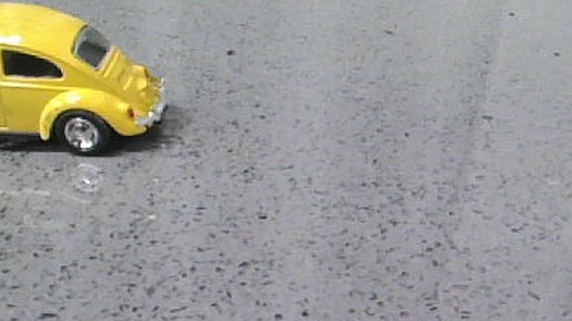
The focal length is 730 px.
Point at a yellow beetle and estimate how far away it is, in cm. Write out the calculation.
Pixel: (14, 67)
Edges: (13, 134), (20, 3)
Apparent size = √((20 - 13)² + (134 - 3)²) = 131 px
Physical size ≈ 4.7 cm
Distance from the camera = focal length · physical size / apparent size = 730 · 4.7 / 131 = 26.2 cm
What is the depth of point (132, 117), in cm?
26.0
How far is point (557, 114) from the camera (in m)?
0.328
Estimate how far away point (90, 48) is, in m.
0.260
